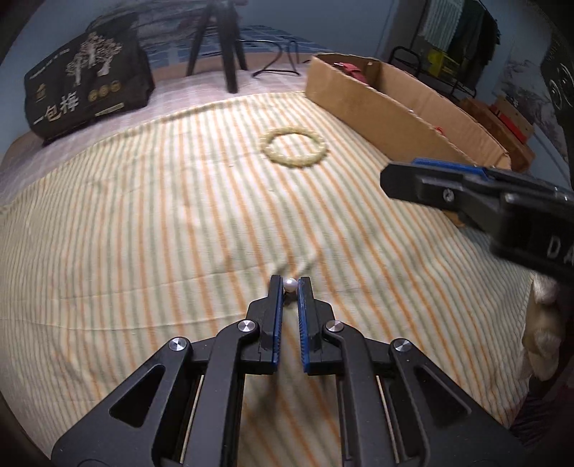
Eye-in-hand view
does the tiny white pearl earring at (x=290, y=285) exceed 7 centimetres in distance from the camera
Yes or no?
Yes.
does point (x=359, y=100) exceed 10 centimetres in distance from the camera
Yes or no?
Yes.
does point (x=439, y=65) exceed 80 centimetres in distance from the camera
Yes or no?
Yes.
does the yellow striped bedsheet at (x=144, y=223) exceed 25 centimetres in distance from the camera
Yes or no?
No.
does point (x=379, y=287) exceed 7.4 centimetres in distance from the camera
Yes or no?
Yes.
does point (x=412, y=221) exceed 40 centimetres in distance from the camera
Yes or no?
No.
